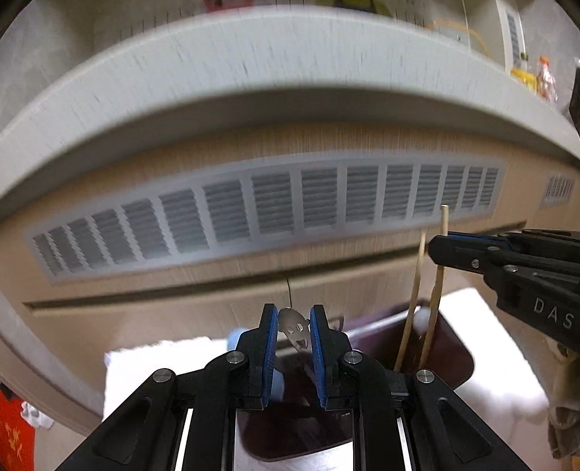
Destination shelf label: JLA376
> Where along the depth axis is the grey ledge at 252,62, counting from the camera in mm?
about 111 mm
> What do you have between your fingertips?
A shiny metal utensil
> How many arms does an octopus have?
Eight arms
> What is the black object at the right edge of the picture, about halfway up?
It's part of a black Canon camera or a similar Canon-branded device.
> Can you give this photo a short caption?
A robot gripper reaches over a dark container of utensils beneath a curved counter.
> Who's closer to the camera, point 216,93 or point 403,148?
point 216,93
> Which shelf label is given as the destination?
The destination shelf label is JLA376.
> distance camera the dark brown utensil holder at 443,350
In mm, please.
about 162 mm
